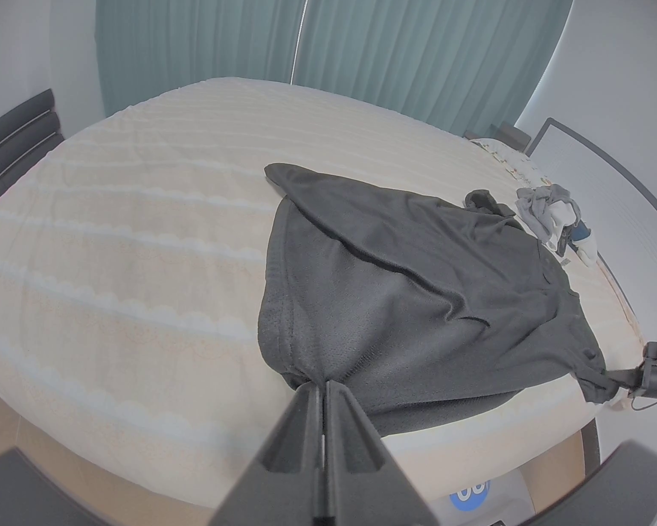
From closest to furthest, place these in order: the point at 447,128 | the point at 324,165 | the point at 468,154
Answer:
the point at 324,165 → the point at 468,154 → the point at 447,128

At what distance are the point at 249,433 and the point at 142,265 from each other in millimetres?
168

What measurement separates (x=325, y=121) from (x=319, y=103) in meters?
0.256

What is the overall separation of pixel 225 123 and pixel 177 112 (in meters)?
0.182

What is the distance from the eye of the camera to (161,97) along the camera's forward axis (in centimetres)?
52.9

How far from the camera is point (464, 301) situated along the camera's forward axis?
19.6 centimetres

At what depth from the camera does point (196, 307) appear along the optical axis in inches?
6.13

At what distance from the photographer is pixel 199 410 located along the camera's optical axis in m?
0.111

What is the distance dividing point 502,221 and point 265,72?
1.614 m

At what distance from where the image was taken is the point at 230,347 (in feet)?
0.473

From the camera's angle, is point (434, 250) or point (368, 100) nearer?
point (434, 250)

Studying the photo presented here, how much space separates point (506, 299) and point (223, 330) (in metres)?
0.304

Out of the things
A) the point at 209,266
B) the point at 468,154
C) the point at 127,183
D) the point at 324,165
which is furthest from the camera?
the point at 468,154

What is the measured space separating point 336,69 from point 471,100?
99.0 cm

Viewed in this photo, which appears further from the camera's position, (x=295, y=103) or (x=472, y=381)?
(x=295, y=103)

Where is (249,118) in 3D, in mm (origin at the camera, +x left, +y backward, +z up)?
(186, -458, 347)

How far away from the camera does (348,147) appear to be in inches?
17.52

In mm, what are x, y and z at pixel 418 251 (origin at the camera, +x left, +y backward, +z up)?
(-102, -243, 13)

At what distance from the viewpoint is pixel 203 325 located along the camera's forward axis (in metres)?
0.148

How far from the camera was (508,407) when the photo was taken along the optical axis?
0.494ft

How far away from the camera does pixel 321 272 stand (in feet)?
0.637

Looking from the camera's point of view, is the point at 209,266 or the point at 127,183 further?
the point at 127,183

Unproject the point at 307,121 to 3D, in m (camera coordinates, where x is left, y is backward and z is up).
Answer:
(0.052, -0.520, 0.368)
